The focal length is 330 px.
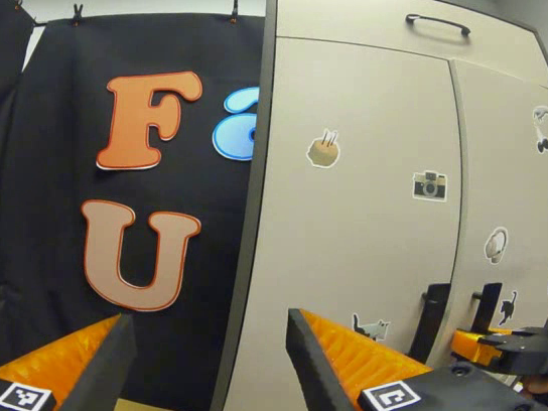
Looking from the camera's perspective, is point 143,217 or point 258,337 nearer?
point 258,337

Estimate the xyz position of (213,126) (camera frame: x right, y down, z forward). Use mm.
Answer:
(-157, -236, 812)

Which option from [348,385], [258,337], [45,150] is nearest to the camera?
[348,385]

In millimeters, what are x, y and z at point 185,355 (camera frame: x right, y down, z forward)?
(-210, 462, 756)

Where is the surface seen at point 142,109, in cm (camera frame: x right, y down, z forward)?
(-35.3, -29.6, 78.6)

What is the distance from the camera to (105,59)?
792 mm

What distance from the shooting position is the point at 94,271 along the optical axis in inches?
29.12

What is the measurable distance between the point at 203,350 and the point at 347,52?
0.811 metres

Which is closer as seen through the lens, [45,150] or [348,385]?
[348,385]

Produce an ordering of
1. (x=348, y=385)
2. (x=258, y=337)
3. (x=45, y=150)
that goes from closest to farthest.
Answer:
1. (x=348, y=385)
2. (x=258, y=337)
3. (x=45, y=150)

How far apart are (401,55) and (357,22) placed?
89 mm

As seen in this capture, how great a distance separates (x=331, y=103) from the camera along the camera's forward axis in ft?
1.252

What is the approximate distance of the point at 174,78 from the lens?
0.811m

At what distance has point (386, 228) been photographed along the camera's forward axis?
0.365 meters

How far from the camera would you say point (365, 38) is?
398 millimetres

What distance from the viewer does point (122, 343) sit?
12.2 centimetres

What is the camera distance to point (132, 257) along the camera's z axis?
2.468ft

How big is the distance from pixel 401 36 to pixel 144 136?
2.190 ft

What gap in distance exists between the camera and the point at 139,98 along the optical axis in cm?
78.9

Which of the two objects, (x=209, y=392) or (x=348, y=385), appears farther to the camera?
(x=209, y=392)

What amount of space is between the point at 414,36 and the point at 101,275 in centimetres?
90.6

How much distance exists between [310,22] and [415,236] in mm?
360

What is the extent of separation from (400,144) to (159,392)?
92.4 cm
